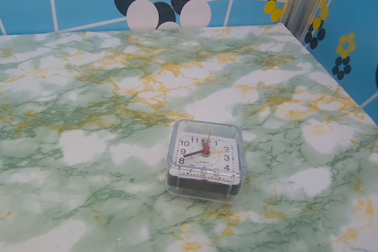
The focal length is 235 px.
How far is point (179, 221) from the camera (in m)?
0.18
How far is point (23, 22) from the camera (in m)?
0.39
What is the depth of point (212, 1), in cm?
40.5
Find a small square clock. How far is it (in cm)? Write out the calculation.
Pixel: (206, 159)
Endpoints: (167, 156), (245, 165)
Apparent size = √((245 − 167)² + (165 − 156)²) = 79 px
Real size ≈ 6.0 cm
Depth = focal length × real size / apparent size = 235 × 6.0 / 79 = 17.8 cm
